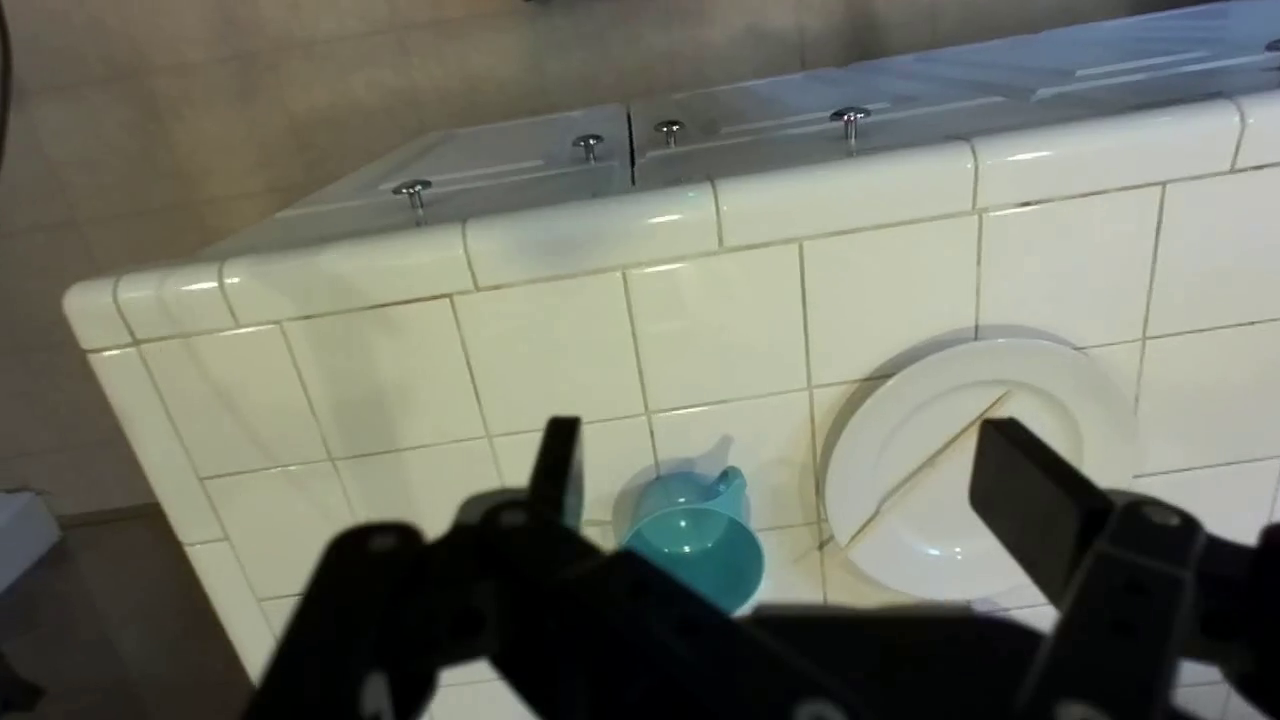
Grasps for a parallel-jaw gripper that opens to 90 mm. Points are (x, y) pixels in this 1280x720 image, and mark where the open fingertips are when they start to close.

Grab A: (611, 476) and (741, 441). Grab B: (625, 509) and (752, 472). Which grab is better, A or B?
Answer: B

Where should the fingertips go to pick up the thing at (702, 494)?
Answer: [[678, 456], [705, 526]]

